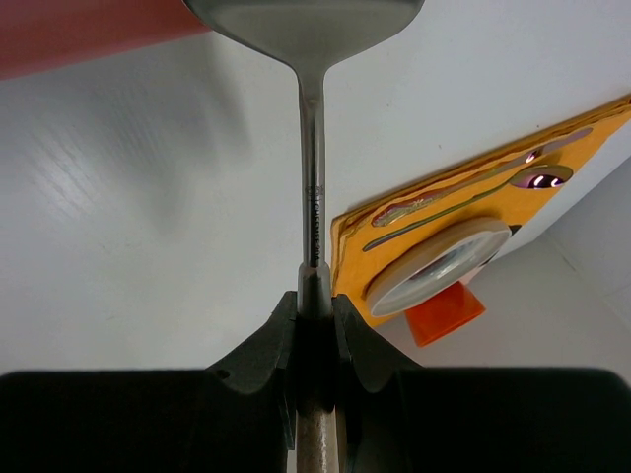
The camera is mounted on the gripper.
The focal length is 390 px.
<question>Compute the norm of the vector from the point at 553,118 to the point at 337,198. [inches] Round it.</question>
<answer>7 inches</answer>
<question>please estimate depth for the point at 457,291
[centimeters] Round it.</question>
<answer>57 centimeters</answer>
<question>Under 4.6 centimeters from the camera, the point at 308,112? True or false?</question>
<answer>false</answer>
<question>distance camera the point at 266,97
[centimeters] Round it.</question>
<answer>15 centimeters</answer>
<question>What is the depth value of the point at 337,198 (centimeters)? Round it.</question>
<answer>24 centimeters</answer>
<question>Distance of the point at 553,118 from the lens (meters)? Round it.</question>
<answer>0.29 meters</answer>
